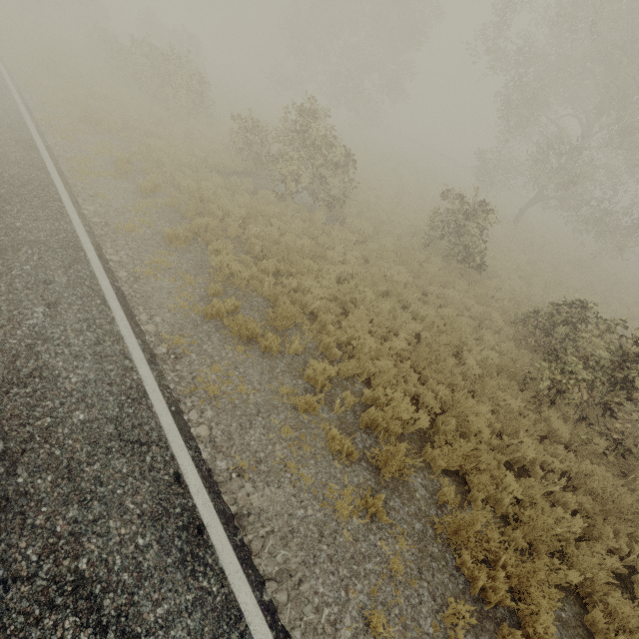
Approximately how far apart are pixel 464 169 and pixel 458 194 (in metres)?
33.5

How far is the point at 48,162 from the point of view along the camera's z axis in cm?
905

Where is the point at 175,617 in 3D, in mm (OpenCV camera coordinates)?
(-1397, 2886, 3094)

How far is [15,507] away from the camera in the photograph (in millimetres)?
3291

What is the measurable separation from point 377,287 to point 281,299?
3.39 meters

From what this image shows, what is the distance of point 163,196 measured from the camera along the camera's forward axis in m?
10.0

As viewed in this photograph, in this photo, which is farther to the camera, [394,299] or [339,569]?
[394,299]

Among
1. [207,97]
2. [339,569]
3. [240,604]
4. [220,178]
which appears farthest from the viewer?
[207,97]

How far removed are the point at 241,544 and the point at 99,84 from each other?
22.2 m

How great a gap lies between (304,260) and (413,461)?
6.13m

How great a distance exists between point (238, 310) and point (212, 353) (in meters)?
1.41

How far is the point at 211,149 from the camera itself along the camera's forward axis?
14.4 meters

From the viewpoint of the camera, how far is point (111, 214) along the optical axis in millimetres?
8359

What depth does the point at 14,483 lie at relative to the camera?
3.43 metres

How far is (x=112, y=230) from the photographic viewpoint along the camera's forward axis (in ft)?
25.8

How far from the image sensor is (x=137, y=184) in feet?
33.1

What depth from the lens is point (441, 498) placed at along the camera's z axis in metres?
5.02

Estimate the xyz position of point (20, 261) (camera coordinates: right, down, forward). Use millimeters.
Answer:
(-5484, -1071, 5859)

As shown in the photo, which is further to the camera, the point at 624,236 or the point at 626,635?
the point at 624,236

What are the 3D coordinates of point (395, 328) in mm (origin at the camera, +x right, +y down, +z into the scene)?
(2051, 255, 8578)

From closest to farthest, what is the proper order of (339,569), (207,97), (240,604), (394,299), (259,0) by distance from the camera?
(240,604) → (339,569) → (394,299) → (207,97) → (259,0)

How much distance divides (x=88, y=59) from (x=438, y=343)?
2762cm

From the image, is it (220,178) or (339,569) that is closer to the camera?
(339,569)
